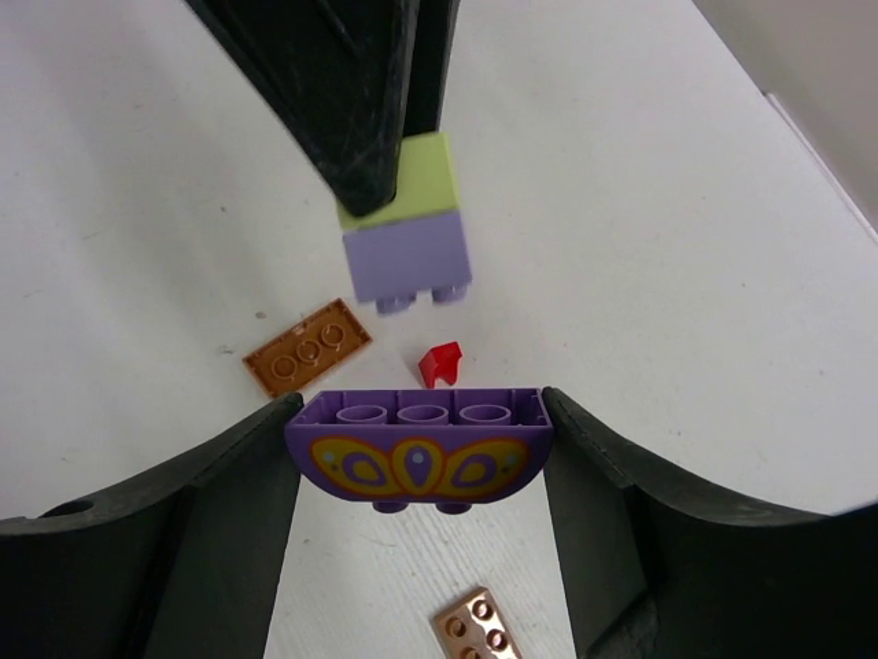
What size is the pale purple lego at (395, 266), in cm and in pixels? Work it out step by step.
True size ≈ 3.0 cm
Edge pixels: (351, 275), (466, 253)
Size in the image = sqrt((466 - 351)^2 + (275 - 253)^2) = 117 px
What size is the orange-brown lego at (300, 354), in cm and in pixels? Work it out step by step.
True size ≈ 6.1 cm
Edge pixels: (260, 381), (355, 319)
Size in the image = sqrt((355 - 260)^2 + (381 - 319)^2) = 113 px
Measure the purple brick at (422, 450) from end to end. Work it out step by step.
True size ≈ 6.0 cm
Edge pixels: (290, 452), (549, 450)
Size in the image = sqrt((549 - 290)^2 + (452 - 450)^2) = 259 px
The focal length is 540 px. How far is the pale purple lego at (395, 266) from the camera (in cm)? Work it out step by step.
Depth = focal length * true size / size in the image = 540 * 3.0 / 117 = 13.8 cm
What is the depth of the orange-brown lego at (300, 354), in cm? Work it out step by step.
Depth = focal length * true size / size in the image = 540 * 6.1 / 113 = 29.2 cm
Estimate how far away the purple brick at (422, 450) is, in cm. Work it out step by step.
Depth = focal length * true size / size in the image = 540 * 6.0 / 259 = 12.5 cm
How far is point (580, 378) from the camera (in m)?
0.345
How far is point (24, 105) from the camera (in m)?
0.306
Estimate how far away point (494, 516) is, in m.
0.302
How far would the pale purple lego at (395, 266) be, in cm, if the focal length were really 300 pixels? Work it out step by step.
Depth = focal length * true size / size in the image = 300 * 3.0 / 117 = 7.7 cm
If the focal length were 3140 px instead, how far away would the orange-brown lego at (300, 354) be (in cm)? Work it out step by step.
Depth = focal length * true size / size in the image = 3140 * 6.1 / 113 = 169.5 cm
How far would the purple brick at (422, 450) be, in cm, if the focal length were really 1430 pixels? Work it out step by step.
Depth = focal length * true size / size in the image = 1430 * 6.0 / 259 = 33.1 cm
